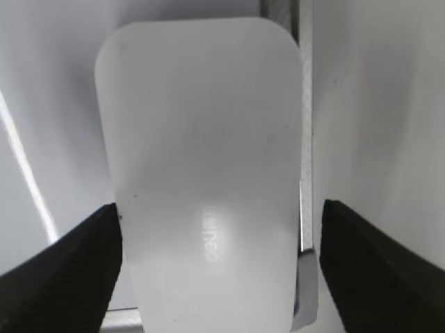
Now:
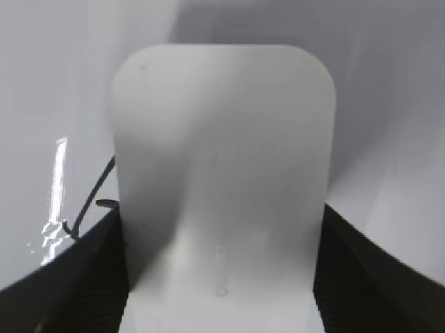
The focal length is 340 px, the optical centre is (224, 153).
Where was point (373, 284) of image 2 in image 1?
on the gripper
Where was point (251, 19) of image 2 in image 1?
out of view
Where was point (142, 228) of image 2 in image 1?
moved
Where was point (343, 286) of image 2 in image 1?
on the gripper
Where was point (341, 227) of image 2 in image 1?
on the gripper
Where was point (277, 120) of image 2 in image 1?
out of view
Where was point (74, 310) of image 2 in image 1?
on the gripper
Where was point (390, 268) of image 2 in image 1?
on the gripper
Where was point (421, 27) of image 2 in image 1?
out of view
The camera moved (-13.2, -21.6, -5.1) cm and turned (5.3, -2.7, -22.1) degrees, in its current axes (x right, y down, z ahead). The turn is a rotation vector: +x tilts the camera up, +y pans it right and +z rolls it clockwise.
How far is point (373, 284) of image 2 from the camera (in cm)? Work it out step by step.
In image 1: it moves with the camera, so can't triangulate
Depth by eye ≈ 7.1 cm
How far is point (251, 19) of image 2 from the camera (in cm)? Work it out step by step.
In image 1: out of view, so can't triangulate
Depth by eye ≈ 13.4 cm
